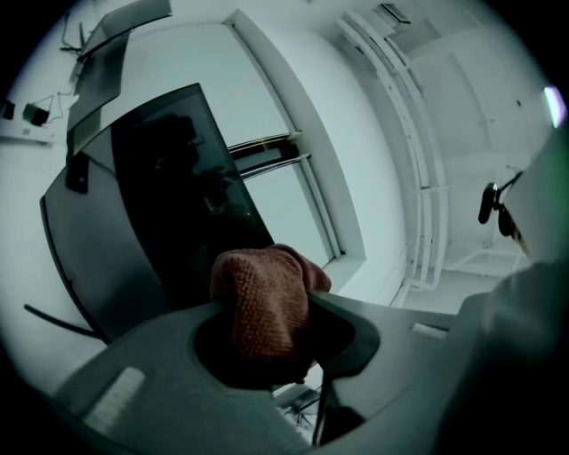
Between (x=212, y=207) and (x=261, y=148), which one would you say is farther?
(x=261, y=148)

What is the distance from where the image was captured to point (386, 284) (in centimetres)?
96.4

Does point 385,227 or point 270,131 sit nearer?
point 270,131

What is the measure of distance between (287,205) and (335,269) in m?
0.508

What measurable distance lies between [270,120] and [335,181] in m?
0.493

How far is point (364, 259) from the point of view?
0.750 m

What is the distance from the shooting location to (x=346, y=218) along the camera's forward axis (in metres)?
0.794

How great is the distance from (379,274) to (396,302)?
3.147 ft

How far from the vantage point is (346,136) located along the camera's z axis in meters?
0.631

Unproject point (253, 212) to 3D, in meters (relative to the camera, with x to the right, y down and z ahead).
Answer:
(-0.042, -0.017, 0.180)

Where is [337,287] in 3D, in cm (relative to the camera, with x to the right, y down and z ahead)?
(29.2, 34.5, 67.0)

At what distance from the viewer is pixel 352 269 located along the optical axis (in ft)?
2.401

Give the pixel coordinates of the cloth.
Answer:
[266, 306]

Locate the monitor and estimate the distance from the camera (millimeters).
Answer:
(177, 205), 142 millimeters

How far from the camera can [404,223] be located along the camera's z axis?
42.91 inches

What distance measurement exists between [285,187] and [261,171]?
6.11 inches

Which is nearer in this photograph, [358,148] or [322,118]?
[322,118]

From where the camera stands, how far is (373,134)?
2.610 ft

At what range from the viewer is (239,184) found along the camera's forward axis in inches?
6.70
